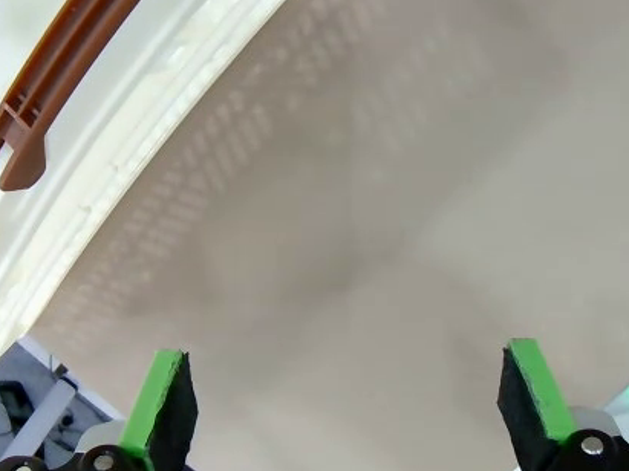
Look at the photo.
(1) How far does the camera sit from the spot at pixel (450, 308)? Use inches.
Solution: It's about 13.9 inches away.
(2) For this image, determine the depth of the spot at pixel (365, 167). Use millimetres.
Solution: About 326 millimetres from the camera.
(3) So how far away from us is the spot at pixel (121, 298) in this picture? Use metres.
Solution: I'd say 0.367 metres.
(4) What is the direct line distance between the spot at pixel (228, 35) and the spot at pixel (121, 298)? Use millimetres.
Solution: I get 200 millimetres.
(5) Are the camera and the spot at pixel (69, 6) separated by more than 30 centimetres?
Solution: no
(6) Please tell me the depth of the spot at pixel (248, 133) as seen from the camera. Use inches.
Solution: Depth: 12.8 inches.
